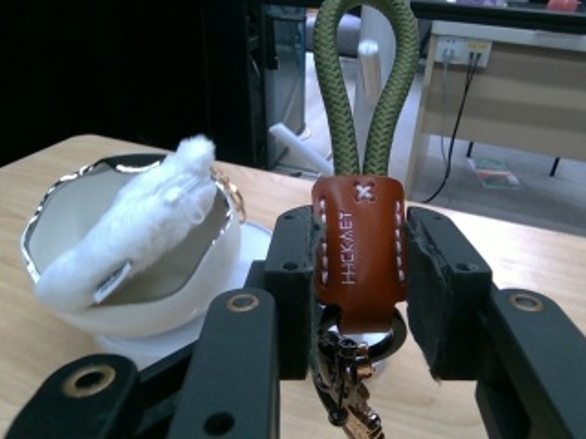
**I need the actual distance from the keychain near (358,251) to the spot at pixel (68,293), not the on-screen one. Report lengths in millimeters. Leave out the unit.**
172

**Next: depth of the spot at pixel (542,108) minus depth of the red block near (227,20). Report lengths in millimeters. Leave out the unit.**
Not in this picture.

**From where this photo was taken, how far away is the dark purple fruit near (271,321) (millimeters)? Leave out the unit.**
Not in the image.

